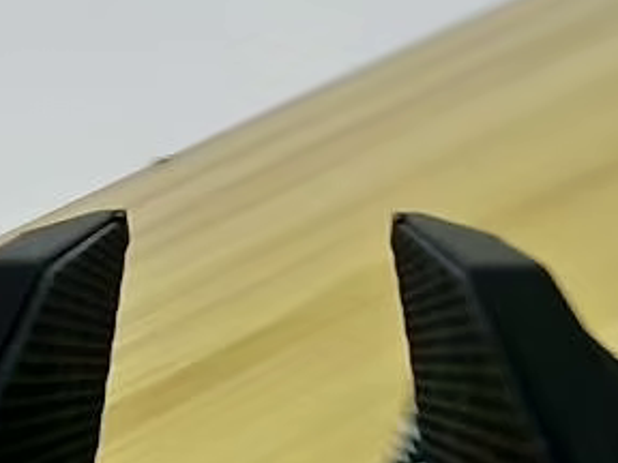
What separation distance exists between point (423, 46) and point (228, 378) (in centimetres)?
57.2

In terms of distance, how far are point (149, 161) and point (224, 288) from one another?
0.33m

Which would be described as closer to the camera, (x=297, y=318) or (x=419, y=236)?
(x=419, y=236)

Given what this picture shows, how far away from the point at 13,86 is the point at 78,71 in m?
0.07

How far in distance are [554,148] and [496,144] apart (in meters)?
0.05

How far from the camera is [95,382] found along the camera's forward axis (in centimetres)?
8.6

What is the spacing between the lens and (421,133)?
534 mm

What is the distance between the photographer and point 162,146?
0.68 m

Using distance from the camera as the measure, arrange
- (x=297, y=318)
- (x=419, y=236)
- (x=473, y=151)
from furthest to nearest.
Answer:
(x=473, y=151)
(x=297, y=318)
(x=419, y=236)

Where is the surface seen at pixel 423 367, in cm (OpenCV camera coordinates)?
(1.5, 1.8, 9.2)

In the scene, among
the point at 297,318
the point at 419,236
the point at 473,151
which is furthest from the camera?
the point at 473,151

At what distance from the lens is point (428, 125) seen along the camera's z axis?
0.55 meters

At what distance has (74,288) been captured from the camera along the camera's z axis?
77 mm

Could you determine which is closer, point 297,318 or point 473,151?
point 297,318

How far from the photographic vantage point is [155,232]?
0.54m

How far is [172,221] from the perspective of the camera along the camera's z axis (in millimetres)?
545

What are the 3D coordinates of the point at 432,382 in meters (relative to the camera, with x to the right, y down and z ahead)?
(0.015, 0.019, 0.087)

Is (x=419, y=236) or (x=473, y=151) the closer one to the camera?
(x=419, y=236)

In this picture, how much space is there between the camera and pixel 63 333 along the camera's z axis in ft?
0.24

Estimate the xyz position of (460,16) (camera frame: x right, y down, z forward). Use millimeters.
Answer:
(165, -238, 716)

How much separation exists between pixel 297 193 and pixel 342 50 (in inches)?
9.95

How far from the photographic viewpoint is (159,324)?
394mm

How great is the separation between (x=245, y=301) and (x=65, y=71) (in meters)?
0.36
